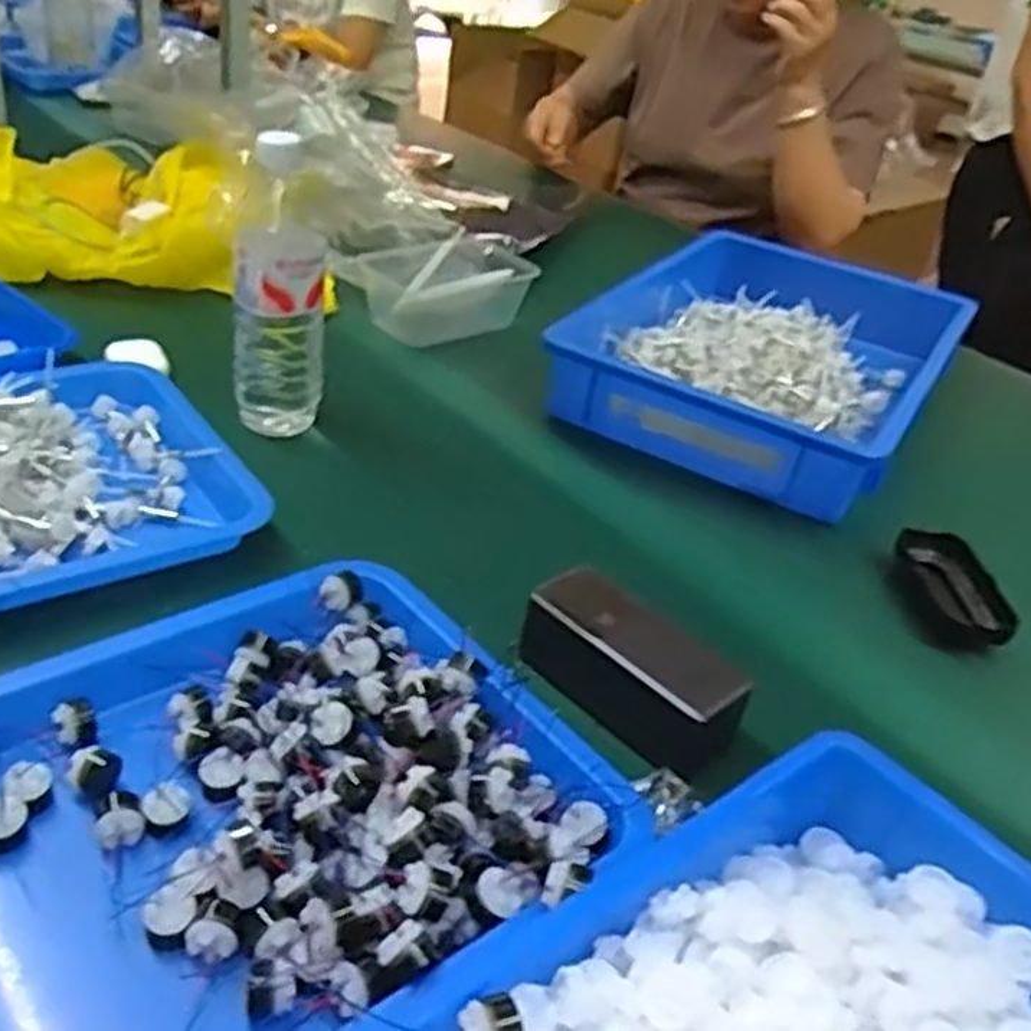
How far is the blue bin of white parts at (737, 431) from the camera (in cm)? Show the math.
Edge pixels: (545, 330), (890, 460)
Real span: about 34.3 cm
Apparent span = sqrt((890 - 545)^2 + (460 - 330)^2) = 369 px
Focal length: about 1000 px
Distance = focal length * real span / apparent span = 1000 * 34.3 / 369 = 93.0 cm
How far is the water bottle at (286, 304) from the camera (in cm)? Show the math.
Edge pixels: (286, 131), (275, 438)
Real span: about 23.6 cm
Apparent span = sqrt((286 - 275)^2 + (438 - 131)^2) = 307 px
Distance = focal length * real span / apparent span = 1000 * 23.6 / 307 = 76.9 cm
